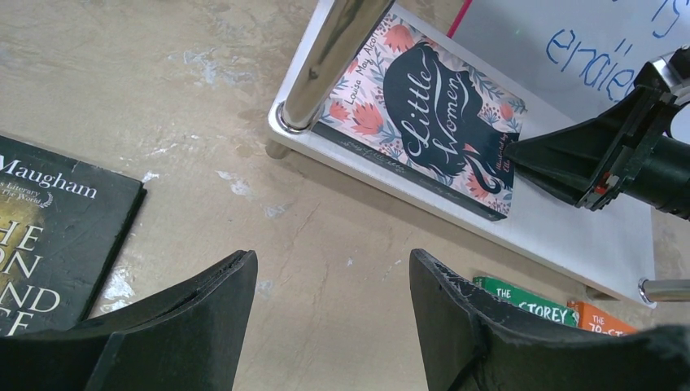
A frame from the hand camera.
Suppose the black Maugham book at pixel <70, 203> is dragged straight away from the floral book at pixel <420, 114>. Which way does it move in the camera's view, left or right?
left

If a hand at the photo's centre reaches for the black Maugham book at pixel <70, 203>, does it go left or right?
left

